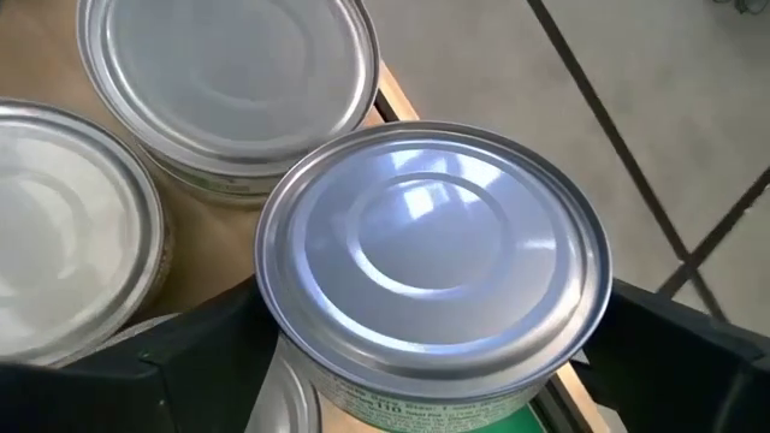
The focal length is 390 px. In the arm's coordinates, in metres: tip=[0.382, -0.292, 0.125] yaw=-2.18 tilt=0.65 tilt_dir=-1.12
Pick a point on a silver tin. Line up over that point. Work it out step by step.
Silver tin: pixel (432, 271)
Where the gripper would land: (427, 283)
Gap right in the picture ≈ -0.008 m
Gap up in the picture ≈ 0.001 m
Picture right, in the arm's axes = (cos(yaw), sin(yaw)) = (cos(-2.18), sin(-2.18)) = (-0.572, -0.820)
Picture up, in the arm's axes = (-sin(yaw), cos(yaw)) = (0.820, -0.572)
Move = gap right · picture right + gap up · picture up = -0.008 · (-0.572, -0.820) + 0.001 · (0.820, -0.572) = (0.005, 0.006) m
Goal = tip + move = (0.382, -0.292) + (0.005, 0.006) = (0.387, -0.286) m
Length of the move = √(0.005² + 0.006²) = 0.008 m
Already lined up (within 0.02 m)? 0.008 < 0.02, so yes
